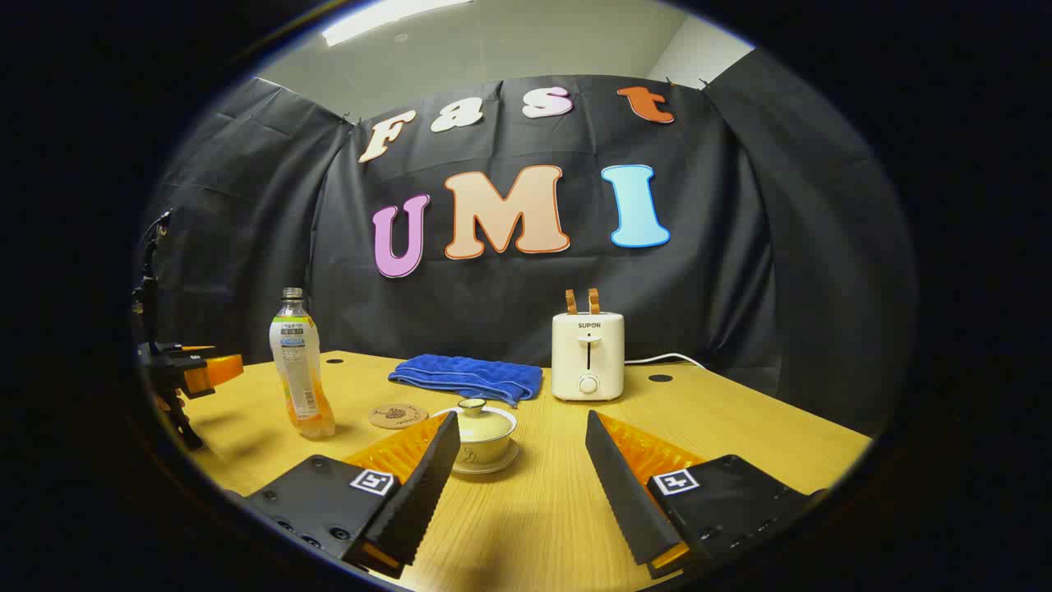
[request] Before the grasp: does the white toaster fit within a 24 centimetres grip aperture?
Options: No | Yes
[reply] Yes
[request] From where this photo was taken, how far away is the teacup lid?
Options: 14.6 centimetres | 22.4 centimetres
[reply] 22.4 centimetres
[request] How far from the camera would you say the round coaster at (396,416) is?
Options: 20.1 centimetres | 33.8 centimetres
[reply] 33.8 centimetres
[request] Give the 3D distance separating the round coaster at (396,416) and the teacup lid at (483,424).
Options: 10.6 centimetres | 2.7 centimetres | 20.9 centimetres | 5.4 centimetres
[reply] 20.9 centimetres
